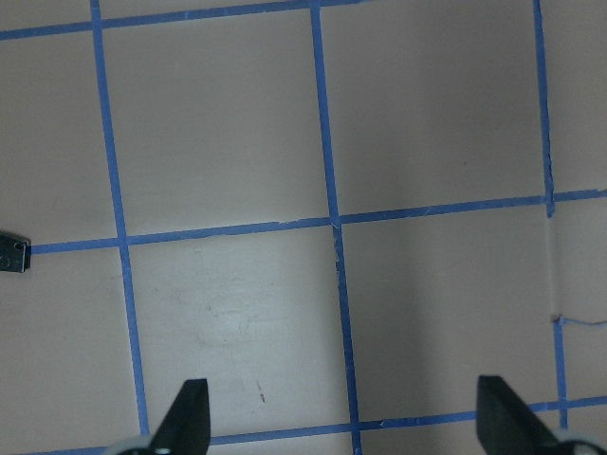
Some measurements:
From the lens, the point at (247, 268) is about 19.6 in away.
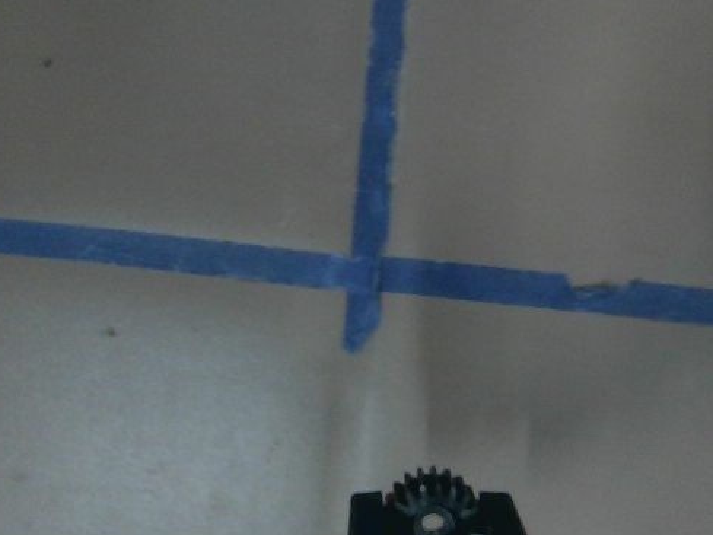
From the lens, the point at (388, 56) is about 7.2 in away.
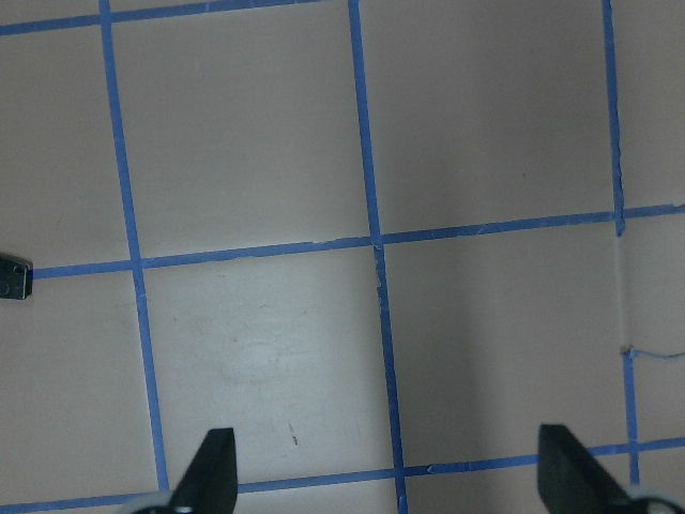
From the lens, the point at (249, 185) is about 19.3 in away.
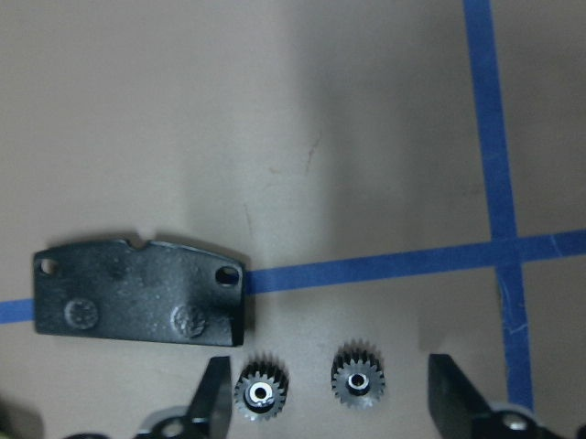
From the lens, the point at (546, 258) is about 6.7 in away.
